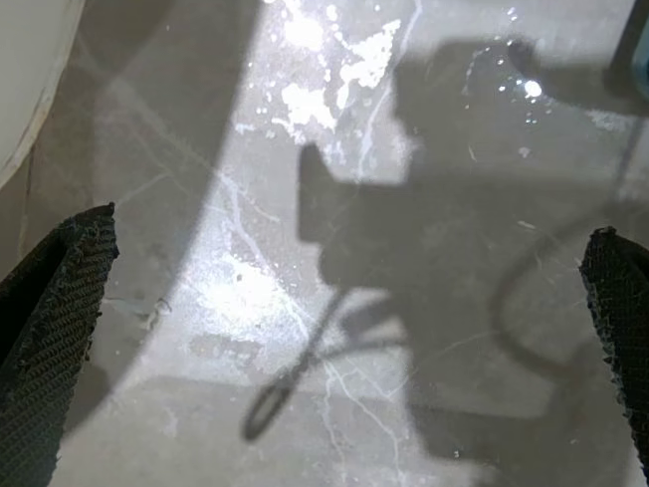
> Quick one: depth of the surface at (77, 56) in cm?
Its depth is about 32.4 centimeters.
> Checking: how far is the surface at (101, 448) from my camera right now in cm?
About 38.8 centimeters from the camera.
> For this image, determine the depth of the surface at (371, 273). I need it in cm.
Around 34.6 centimeters.
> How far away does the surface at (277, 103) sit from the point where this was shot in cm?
Close to 32.5 centimeters.
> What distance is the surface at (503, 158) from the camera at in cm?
32.7 centimeters.
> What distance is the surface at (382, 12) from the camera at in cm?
Maybe 31.1 centimeters.
